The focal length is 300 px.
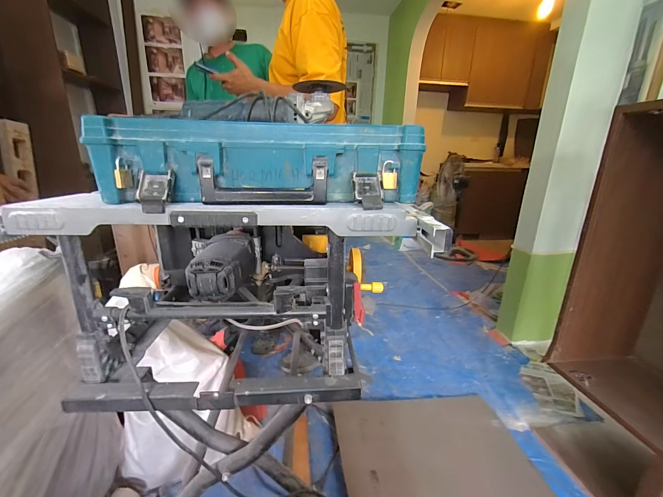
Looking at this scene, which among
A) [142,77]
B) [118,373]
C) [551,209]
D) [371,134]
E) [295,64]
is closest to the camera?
[371,134]

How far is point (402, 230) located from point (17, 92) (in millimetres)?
2294

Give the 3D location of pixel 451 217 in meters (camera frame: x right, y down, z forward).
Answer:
(1.109, -0.290, 2.770)

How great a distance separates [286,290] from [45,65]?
2129mm

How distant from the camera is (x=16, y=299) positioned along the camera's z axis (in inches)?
19.40

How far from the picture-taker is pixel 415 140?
1.401 ft

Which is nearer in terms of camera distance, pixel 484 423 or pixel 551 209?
pixel 484 423

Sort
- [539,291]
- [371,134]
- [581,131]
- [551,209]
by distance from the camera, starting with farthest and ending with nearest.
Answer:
[539,291], [551,209], [581,131], [371,134]

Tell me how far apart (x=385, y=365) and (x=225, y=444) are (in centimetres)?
98.0

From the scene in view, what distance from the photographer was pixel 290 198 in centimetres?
44.3

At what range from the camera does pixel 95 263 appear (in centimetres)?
172.5

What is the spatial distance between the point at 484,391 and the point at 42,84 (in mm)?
2716

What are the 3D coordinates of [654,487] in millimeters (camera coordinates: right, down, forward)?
(796, 587, 735)

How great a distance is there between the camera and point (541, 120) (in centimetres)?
134.8

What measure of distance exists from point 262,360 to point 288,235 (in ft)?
2.87

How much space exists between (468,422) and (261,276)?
0.94 meters

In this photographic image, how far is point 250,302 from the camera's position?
524mm

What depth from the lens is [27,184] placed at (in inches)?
47.31

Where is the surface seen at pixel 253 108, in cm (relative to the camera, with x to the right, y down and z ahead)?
(-14.3, -25.6, 54.7)

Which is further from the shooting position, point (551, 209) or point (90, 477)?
point (551, 209)

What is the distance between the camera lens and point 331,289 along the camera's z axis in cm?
48.0

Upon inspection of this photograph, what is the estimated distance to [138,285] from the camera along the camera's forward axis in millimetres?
761

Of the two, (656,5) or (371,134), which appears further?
(656,5)
